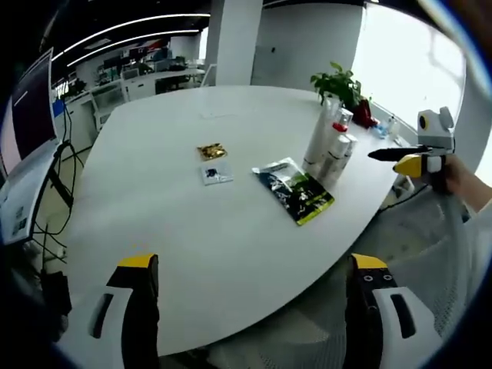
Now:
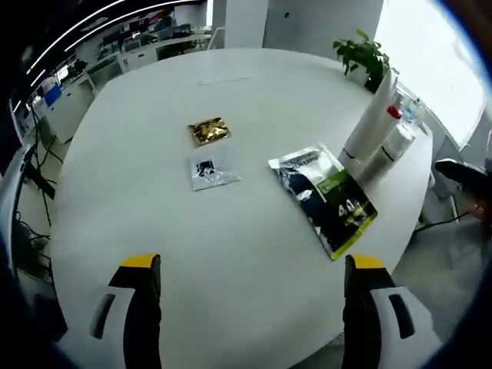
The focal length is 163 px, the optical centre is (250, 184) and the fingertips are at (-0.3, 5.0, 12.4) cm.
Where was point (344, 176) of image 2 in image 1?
[306, 177]
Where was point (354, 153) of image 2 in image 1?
[311, 160]
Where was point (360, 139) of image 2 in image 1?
[313, 149]
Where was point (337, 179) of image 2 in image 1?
[300, 179]
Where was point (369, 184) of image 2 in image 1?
[325, 179]
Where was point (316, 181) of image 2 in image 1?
[285, 180]
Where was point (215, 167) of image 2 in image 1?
[218, 172]
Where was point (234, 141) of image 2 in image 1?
[230, 158]
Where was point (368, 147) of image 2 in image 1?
[321, 154]
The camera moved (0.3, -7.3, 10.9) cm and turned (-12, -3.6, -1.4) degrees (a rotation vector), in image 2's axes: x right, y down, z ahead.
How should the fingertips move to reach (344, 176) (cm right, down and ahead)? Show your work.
Same point in image 1: (306, 177)
Lens distortion: large, but it mostly cancels out here
Without the rotation = (306, 177) rotated by (12, 3.6, 1.4) degrees = (320, 143)
Disparity in y = 143 - 176 = -33 px
Pixels from centre = 143 - 184 = -41 px
Depth = (focal length × move down - pixels from centre × move ahead) / disparity = (163 × (-7.3) - (-41) × 10.9) / (-33) = (-1189.9 - (-446.9)) / (-33) = -743 / (-33) = 22.5 cm
Right of the camera ≈ 14.7 cm
Down from the camera ≈ -1.3 cm
Offset = (right, down, depth) - fingertips = (14.7, -1.3, 22.5) - (-0.3, 5.0, 12.4) = (15.0, -6.3, 10.1) cm
Is that point where the fingertips would close? no
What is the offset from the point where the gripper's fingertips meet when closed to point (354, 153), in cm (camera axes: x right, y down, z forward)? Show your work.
Same point in image 1: (311, 160)
Lens distortion: too large to triangulate
Depth by eye ≈ 20.6 cm
Right of the camera ≈ 15.8 cm
Down from the camera ≈ -4.7 cm
Offset = (right, down, depth) - fingertips = (15.8, -4.7, 20.6) - (-0.3, 5.0, 12.4) = (16.1, -9.7, 8.2) cm
Is that point where the fingertips would close? no
